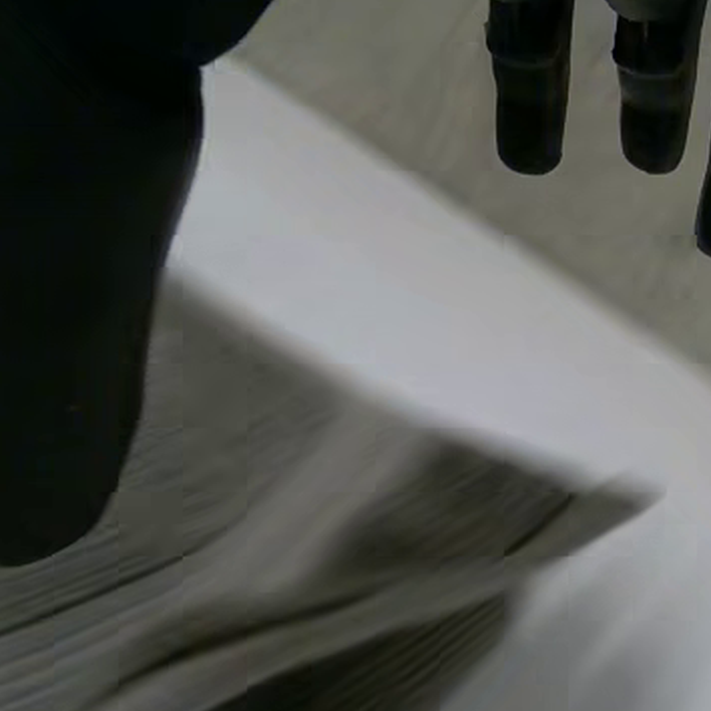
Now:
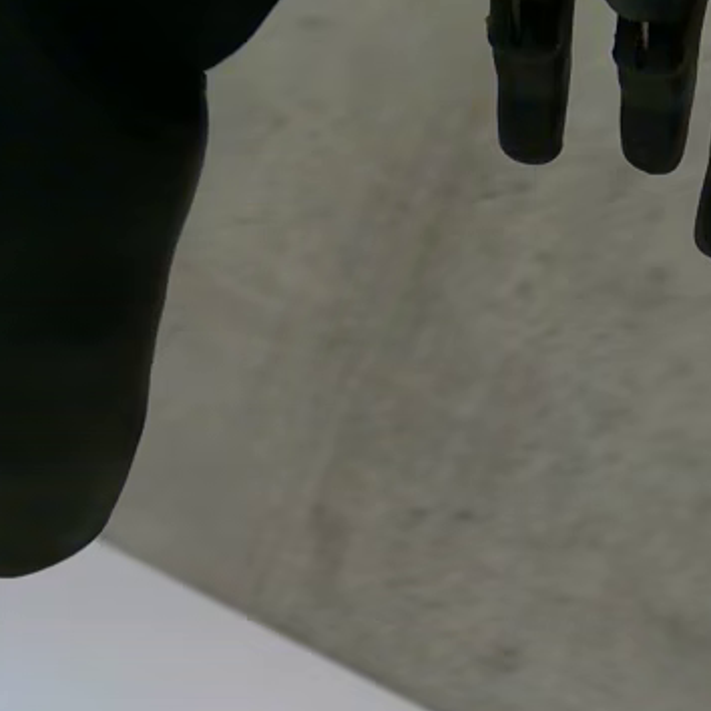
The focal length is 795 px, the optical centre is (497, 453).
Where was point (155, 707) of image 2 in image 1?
[279, 201]
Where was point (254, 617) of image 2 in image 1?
[413, 173]
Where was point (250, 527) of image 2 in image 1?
[417, 61]
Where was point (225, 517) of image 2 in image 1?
[392, 49]
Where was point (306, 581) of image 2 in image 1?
[471, 130]
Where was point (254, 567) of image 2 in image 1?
[417, 112]
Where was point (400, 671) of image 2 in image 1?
[563, 246]
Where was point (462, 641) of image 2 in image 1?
[641, 210]
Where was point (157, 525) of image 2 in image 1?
[323, 62]
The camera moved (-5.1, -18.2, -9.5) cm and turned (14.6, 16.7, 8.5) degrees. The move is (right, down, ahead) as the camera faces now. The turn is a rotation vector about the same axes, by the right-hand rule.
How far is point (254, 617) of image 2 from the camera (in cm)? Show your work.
Same point in image 1: (413, 173)
Lens distortion: small
With the camera's turn undone = (413, 173) rotated by (-14.6, -16.7, -8.5) degrees = (147, 407)
Parallax in y = 407 - 617 = -210 px
Pixels from centre = 407 - 453 = -46 px
Depth = (focal length * move down - pixels from centre * move ahead) / parallax = (795 * (-18.2) - (-46) * (-9.5)) / (-210) = (-14469 - 437) / (-210) = -14906 / (-210) = 71.0 cm
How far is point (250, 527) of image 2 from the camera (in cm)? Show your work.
Same point in image 1: (417, 61)
Lens distortion: small
With the camera's turn undone = (417, 61) rotated by (-14.6, -16.7, -8.5) degrees = (143, 301)
Parallax in y = 301 - 527 = -226 px
Pixels from centre = 301 - 453 = -152 px
Depth = (focal length * move down - pixels from centre * move ahead) / parallax = (795 * (-18.2) - (-152) * (-9.5)) / (-226) = (-14469 - 1444) / (-226) = -15913 / (-226) = 70.4 cm
